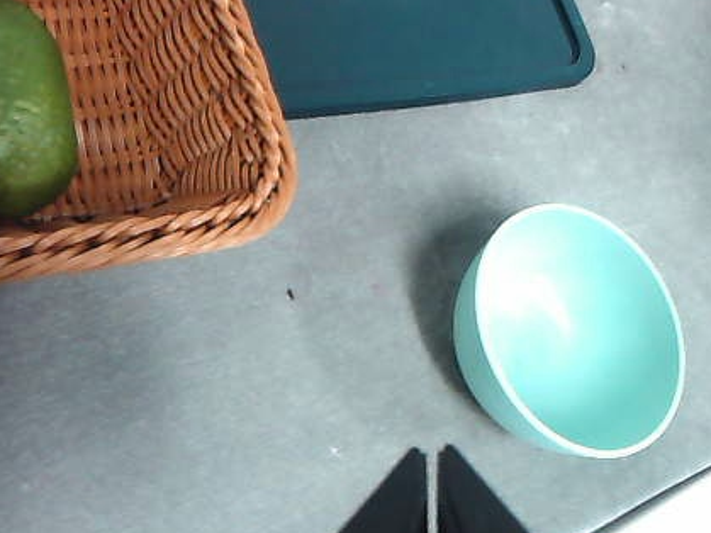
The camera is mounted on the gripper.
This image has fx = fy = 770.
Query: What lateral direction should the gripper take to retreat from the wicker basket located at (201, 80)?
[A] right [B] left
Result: A
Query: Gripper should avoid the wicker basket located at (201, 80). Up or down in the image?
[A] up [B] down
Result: B
